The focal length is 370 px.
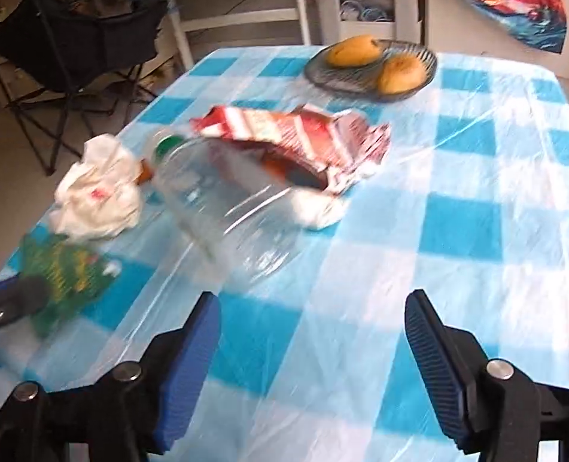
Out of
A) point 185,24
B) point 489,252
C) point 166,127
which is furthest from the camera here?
point 185,24

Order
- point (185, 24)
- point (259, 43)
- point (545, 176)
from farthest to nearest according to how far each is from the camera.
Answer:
point (259, 43), point (185, 24), point (545, 176)

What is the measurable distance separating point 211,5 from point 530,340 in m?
1.707

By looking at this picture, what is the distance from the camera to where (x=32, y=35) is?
732 mm

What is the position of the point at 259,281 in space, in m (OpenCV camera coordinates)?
(-0.015, 0.031, 0.222)

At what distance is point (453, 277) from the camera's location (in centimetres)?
19.5

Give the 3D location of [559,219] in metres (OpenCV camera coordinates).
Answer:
(0.187, -0.005, 0.200)

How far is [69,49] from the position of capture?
31.51 inches

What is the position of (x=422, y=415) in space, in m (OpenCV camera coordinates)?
(0.062, 0.087, 0.147)

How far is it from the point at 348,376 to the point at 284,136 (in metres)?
0.157

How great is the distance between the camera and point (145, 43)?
0.984 m

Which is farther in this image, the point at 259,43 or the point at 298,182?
the point at 259,43

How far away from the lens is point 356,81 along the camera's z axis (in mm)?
372

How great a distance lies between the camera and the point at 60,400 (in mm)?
70

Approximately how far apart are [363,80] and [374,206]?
0.643ft

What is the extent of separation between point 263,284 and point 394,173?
129mm

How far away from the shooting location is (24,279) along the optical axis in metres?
0.162

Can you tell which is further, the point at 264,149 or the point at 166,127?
the point at 166,127

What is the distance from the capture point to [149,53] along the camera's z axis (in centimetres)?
101.5

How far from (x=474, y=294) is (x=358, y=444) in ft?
0.340

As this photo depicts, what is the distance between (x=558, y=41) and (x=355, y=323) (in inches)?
48.82

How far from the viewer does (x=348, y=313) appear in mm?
195

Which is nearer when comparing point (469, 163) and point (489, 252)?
point (489, 252)
